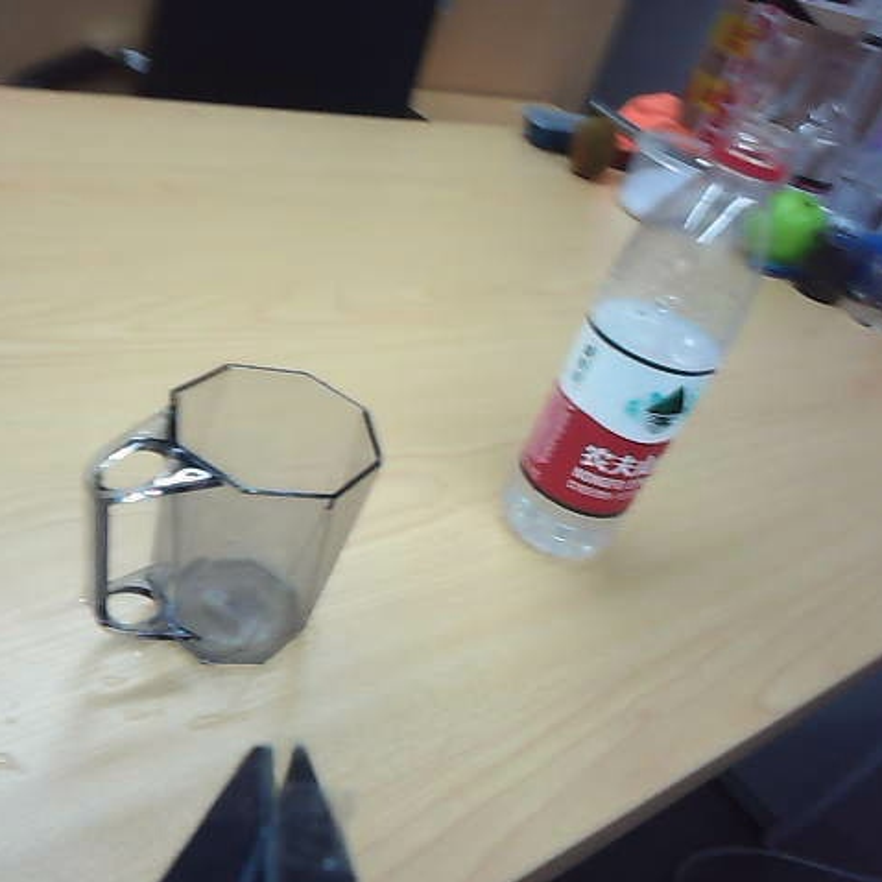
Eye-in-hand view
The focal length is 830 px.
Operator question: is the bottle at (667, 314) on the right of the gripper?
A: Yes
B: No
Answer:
A
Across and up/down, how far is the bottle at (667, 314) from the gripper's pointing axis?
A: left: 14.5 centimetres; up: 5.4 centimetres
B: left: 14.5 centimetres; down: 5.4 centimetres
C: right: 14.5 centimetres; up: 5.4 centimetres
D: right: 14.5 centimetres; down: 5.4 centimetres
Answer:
D
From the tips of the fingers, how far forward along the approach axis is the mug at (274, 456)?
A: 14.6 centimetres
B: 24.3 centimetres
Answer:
B
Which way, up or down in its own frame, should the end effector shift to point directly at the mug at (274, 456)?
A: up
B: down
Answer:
B
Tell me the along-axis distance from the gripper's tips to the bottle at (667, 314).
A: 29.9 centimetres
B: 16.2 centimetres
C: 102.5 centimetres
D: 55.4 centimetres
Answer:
A
